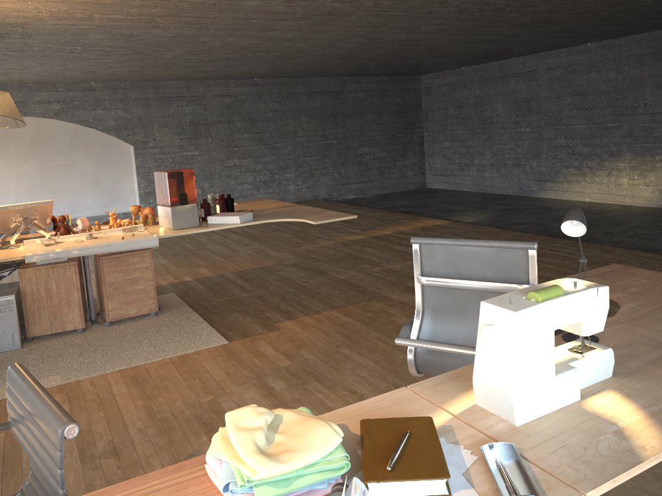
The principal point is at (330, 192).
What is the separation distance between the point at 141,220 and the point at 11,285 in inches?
41.8

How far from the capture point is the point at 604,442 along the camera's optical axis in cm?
119

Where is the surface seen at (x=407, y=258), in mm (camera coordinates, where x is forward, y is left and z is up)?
(6116, -821, -702)

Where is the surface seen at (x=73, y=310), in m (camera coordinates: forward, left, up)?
(4.32, 1.95, -0.90)

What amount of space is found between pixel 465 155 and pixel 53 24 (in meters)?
8.86

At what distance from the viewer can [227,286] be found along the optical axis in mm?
5472

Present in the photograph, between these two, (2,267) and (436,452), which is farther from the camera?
(2,267)

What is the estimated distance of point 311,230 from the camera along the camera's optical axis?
826 centimetres

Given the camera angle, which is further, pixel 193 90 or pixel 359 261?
pixel 193 90

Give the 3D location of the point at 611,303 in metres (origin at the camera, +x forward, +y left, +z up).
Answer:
(4.21, -2.07, -0.82)

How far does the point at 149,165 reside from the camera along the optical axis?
10335 mm

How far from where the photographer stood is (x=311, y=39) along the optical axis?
6827 mm

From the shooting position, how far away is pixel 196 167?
10756 mm

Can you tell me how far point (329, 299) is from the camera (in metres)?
4.82

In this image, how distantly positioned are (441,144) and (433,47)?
181 inches

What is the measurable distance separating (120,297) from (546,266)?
3.80 metres

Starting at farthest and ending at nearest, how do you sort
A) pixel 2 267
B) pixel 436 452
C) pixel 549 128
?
1. pixel 549 128
2. pixel 2 267
3. pixel 436 452

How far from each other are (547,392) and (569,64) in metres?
9.41

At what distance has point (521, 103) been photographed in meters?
10.6

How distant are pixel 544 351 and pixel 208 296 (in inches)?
166

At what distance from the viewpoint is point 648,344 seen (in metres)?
1.66

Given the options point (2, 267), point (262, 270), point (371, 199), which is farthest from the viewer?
point (371, 199)
